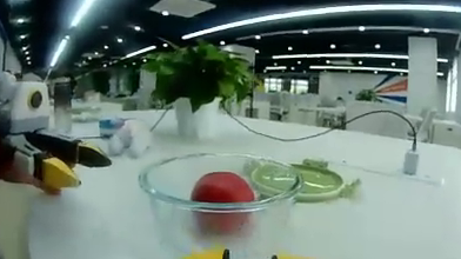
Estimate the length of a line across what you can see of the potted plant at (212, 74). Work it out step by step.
True size: about 26.4 cm
Endpoints: (167, 104), (238, 58)
Size in pixels = sqrt((238 - 167)^2 + (104 - 58)^2) = 85 px
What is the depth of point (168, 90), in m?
0.702
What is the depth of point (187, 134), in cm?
79.4
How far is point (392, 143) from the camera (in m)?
0.889
